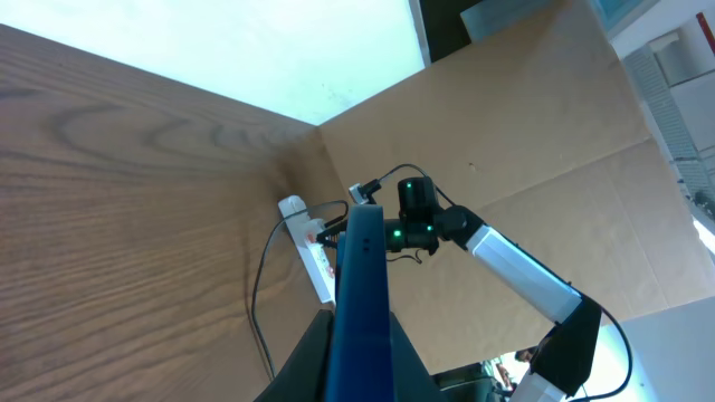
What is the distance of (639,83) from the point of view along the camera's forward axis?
3.108 meters

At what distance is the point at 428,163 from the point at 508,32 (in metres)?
0.400

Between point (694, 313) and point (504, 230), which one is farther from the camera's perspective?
point (694, 313)

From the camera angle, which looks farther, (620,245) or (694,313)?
(694,313)

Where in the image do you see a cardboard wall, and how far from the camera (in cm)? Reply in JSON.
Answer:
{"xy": [504, 112], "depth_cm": 96.8}

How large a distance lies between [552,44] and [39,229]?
1.071 metres

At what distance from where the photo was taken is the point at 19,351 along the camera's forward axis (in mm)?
247

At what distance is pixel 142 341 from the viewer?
13.01 inches

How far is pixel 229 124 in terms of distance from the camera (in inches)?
25.61

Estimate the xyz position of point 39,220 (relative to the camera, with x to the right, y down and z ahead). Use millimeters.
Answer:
(-260, 16, 291)

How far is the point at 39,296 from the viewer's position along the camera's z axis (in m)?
0.270

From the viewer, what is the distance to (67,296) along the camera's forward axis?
0.942ft

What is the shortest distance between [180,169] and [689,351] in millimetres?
3993

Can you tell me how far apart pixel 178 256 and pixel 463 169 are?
0.791 meters

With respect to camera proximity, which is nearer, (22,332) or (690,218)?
(22,332)

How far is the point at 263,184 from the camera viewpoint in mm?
672

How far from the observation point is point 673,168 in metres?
3.032

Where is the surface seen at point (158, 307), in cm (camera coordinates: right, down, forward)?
(-20.2, 10.6, 36.1)
